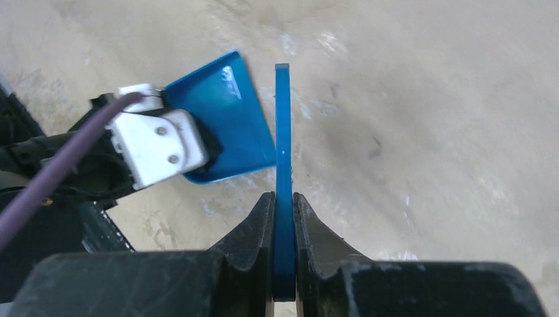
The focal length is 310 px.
### I want to know how far the point at (166, 13) is from the camera.
Looks like 35.7 centimetres.

### For the point at (228, 84) and the point at (528, 213), which is farther from the camera?
It's the point at (228, 84).

### How far does the point at (410, 193) lie from the point of view of this shot?
28.4 centimetres, roughly.

### the depth at the point at (217, 215)?
Around 37.1 centimetres.

### Now determine: the point at (193, 38) or the point at (448, 163), which is farther from the camera?
My answer is the point at (193, 38).

